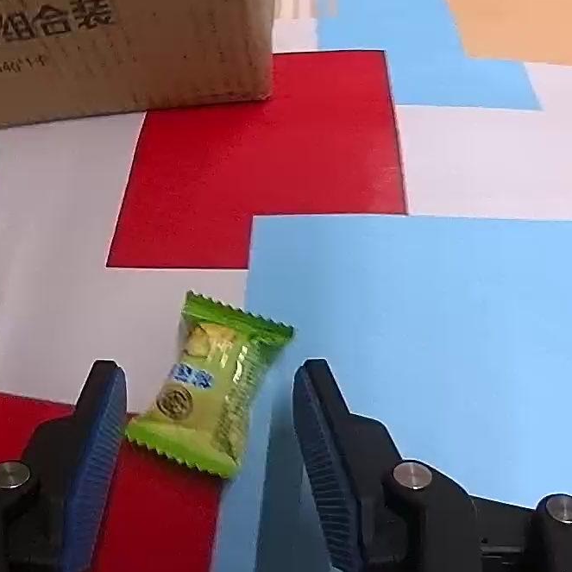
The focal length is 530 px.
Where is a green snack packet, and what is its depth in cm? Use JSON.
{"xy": [215, 385], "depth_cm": 13.0}
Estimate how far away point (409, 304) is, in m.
0.14
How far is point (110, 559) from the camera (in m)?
0.12
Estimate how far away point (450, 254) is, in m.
0.15
